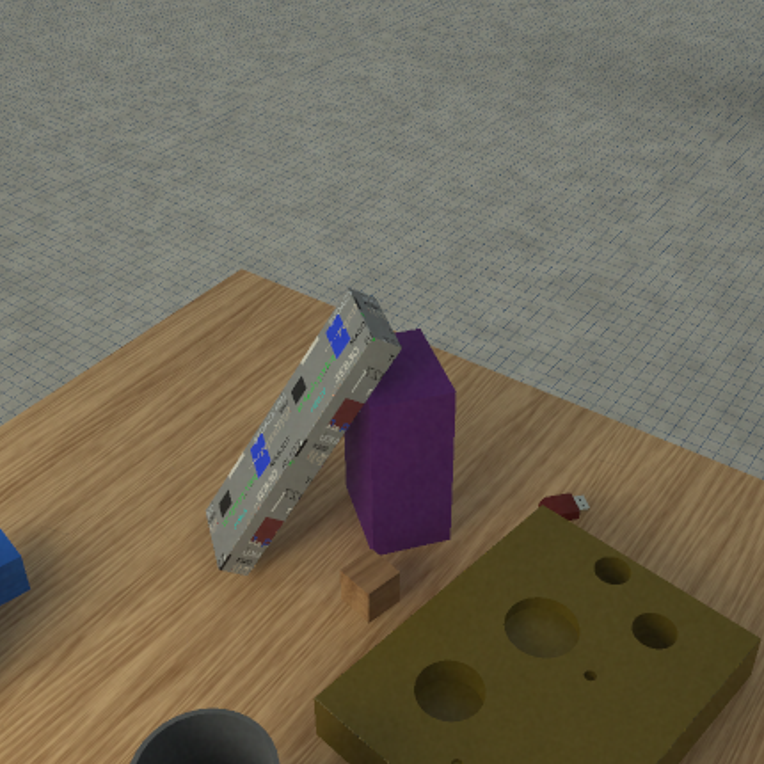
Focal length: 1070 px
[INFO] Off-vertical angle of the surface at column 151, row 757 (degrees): 1
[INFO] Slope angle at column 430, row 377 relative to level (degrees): 0
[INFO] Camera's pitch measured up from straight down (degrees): 52
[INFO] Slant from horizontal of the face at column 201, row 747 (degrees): 90
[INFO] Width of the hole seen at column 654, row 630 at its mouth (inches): 1
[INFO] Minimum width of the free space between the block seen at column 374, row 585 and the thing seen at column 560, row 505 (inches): 5
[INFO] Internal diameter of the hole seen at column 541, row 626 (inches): 2
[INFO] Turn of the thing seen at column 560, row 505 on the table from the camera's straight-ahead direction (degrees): 78
